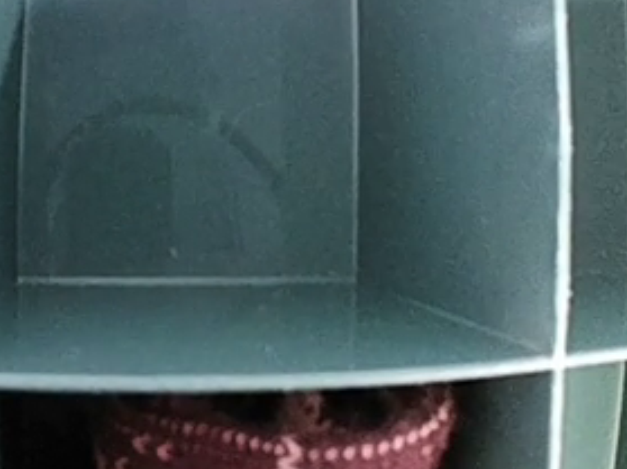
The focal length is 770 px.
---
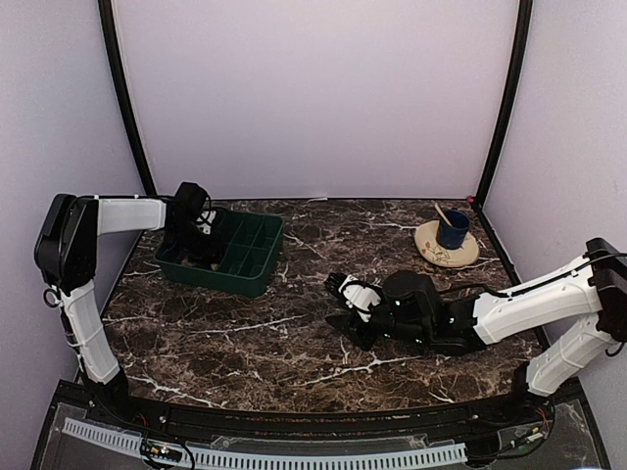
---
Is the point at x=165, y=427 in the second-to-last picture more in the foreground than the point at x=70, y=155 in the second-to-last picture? yes
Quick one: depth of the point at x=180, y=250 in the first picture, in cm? 12.5 centimeters
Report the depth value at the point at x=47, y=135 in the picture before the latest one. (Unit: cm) 11.8 centimeters
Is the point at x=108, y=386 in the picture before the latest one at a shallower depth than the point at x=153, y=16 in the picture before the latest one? yes
